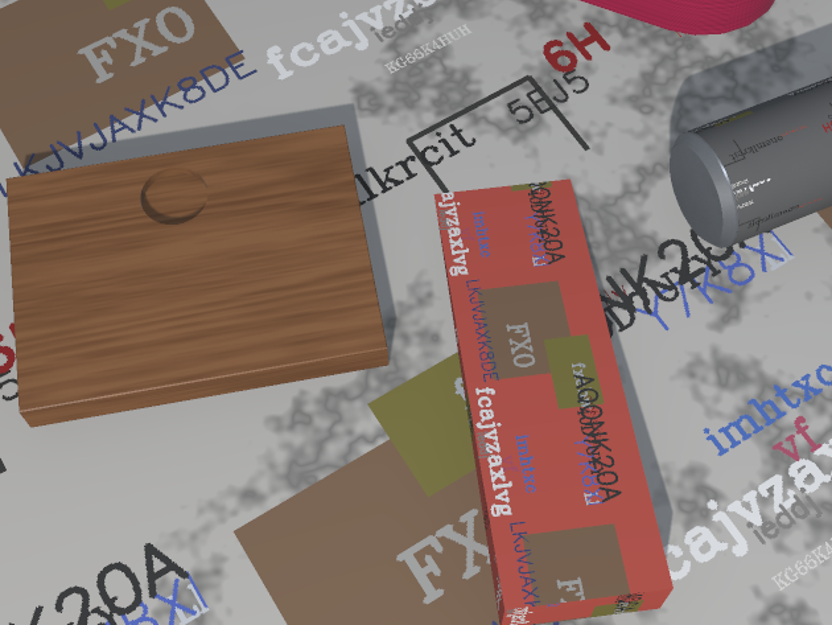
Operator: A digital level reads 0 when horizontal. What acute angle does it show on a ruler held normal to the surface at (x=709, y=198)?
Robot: 0°.
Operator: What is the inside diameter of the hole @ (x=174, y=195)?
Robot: 30 millimetres.
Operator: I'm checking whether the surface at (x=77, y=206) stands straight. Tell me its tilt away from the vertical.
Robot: 90°.
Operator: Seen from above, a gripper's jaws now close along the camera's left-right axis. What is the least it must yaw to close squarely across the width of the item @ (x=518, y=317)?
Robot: 6°.
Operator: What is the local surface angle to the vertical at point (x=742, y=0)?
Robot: 0°.
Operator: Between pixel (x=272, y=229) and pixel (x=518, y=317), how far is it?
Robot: 113 millimetres.
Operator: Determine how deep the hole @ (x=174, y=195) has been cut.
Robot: 5 millimetres.
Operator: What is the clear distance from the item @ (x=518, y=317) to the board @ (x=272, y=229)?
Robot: 30 millimetres.
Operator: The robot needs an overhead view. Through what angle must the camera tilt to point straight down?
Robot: 26°.
